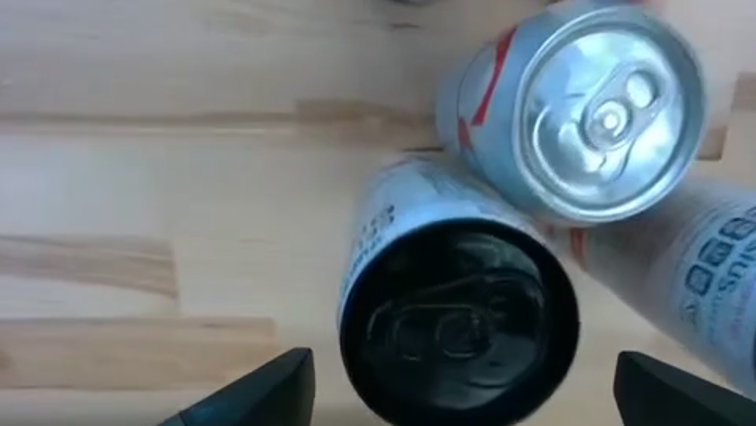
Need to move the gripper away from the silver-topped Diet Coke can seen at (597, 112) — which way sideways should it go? left
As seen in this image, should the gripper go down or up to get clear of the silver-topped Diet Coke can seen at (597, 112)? down
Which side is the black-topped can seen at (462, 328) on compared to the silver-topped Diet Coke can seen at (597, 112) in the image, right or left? left
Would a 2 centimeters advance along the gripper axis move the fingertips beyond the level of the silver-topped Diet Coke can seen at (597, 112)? no
